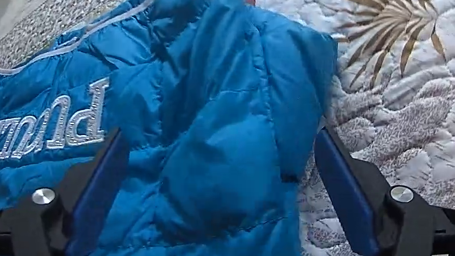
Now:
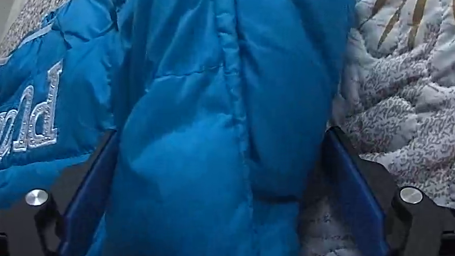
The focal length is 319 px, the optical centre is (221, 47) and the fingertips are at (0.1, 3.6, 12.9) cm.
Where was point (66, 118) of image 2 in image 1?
[115, 122]
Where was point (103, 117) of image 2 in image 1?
[152, 122]
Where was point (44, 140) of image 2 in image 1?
[88, 140]
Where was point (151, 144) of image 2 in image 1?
[218, 131]
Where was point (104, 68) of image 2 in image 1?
[152, 87]
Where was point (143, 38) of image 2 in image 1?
[201, 67]
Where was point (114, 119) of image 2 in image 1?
[161, 124]
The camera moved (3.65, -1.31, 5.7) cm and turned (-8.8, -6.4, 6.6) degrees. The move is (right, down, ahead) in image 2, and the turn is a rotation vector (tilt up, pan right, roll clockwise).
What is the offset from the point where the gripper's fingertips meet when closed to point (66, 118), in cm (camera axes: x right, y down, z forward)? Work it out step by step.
Match in image 1: (115, 122)
Lens distortion: too large to triangulate
Depth by eye ≈ 14.9 cm
Right of the camera ≈ -8.1 cm
Down from the camera ≈ 3.7 cm
Offset = (right, down, depth) - fingertips = (-8.1, 3.7, 14.9) - (0.1, 3.6, 12.9) = (-8.2, 0.1, 2.0) cm
Between the fingers? no
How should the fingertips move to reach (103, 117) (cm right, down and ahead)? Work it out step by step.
Match in image 1: (152, 122)
Lens distortion: significant, but it mostly cancels in the depth
Without the rotation = (152, 122) rotated by (8.8, 6.4, -6.6) degrees = (196, 76)
Shift in x = 196 - 103 = 93 px
Pixels from centre = 196 - 221 = -25 px
Depth = (focal length * move right - pixels from centre * move ahead) / shift = (319 * 3.65 - (-25) * 5.7) / 93 = (1164.35 - (-142.5)) / 93 = 1306.85 / 93 = 14.1 cm
Right of the camera ≈ -5.5 cm
Down from the camera ≈ 3.3 cm
Offset = (right, down, depth) - fingertips = (-5.5, 3.3, 14.1) - (0.1, 3.6, 12.9) = (-5.6, -0.3, 1.2) cm
Between the fingers? no
